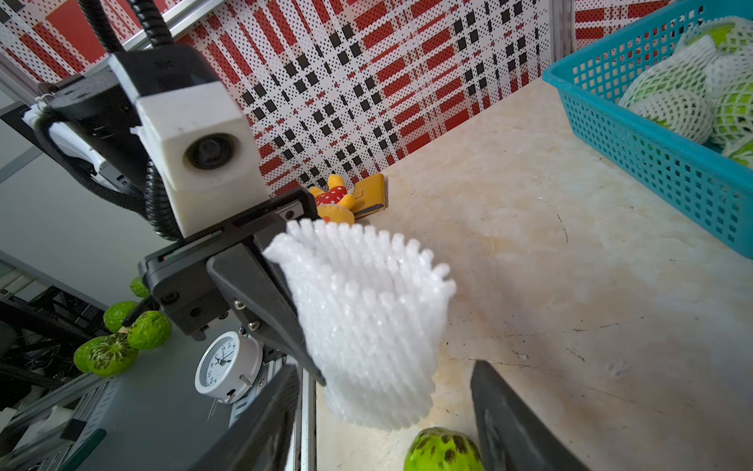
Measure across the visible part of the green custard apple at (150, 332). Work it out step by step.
Actual size: about 6.7 cm
Edges: (137, 319), (161, 343)
Size in pixels = sqrt((161 - 137)^2 + (343 - 319)^2) = 34 px
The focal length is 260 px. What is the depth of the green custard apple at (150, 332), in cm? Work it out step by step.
Depth = focal length * actual size / size in pixels = 260 * 6.7 / 34 = 51.2 cm
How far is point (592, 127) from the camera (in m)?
0.370
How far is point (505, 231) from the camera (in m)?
0.376
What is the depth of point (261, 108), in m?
0.593
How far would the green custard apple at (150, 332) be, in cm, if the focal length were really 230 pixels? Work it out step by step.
Depth = focal length * actual size / size in pixels = 230 * 6.7 / 34 = 45.3 cm
